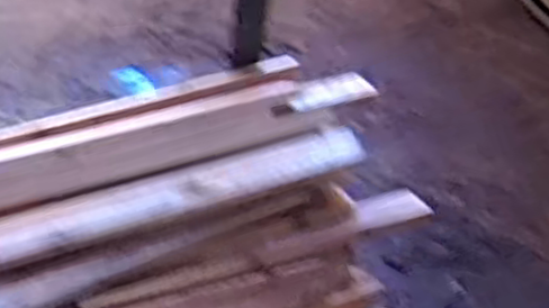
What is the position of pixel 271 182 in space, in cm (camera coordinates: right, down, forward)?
(-0.4, 3.7, 108.2)

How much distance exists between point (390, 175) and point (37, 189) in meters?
1.351

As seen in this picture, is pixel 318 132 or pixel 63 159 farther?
pixel 318 132

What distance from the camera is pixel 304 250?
3.599ft

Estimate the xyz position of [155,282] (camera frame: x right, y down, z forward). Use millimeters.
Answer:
(-145, 158, 1019)

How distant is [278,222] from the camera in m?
1.082

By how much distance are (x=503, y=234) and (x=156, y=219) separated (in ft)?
3.913

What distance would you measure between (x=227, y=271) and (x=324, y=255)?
13.7cm

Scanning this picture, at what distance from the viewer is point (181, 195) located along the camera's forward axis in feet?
3.361

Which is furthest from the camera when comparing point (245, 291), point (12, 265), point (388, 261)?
point (388, 261)

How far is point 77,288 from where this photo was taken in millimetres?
988

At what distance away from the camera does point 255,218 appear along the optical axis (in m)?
1.067

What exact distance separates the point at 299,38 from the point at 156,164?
1.949 metres

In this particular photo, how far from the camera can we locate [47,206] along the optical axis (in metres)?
0.992

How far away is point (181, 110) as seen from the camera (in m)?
1.091

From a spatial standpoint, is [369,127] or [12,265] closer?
[12,265]

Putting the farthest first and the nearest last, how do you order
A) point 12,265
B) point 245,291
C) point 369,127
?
point 369,127, point 245,291, point 12,265

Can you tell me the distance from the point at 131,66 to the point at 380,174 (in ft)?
2.441

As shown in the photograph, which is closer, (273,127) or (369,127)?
(273,127)

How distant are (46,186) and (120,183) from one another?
0.090 m

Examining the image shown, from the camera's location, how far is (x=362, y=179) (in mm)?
2294

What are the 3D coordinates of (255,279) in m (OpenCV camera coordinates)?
(-0.024, 0.159, 1.063)

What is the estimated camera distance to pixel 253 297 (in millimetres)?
1064
